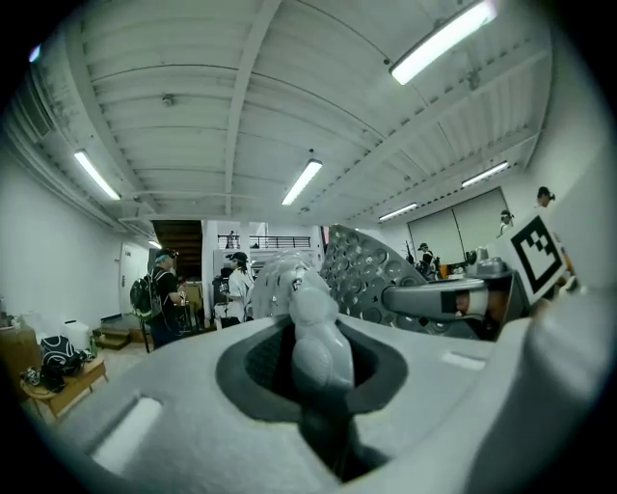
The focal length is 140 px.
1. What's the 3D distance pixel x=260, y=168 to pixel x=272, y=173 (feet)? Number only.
0.7
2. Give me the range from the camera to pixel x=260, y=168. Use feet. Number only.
6.6
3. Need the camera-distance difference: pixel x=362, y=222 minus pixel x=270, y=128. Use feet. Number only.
10.1
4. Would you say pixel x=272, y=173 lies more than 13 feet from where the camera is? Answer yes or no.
No.
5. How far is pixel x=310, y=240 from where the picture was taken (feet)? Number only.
16.8
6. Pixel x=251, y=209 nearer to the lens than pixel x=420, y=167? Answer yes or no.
No.
